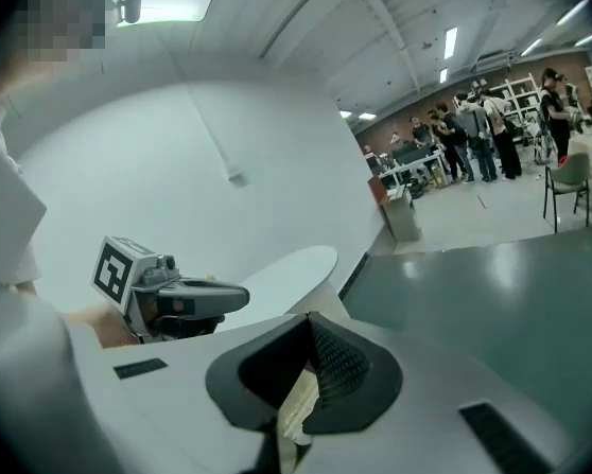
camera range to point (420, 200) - 2.943 m.
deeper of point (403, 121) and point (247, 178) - Point (403, 121).
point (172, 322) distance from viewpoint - 0.175 m.
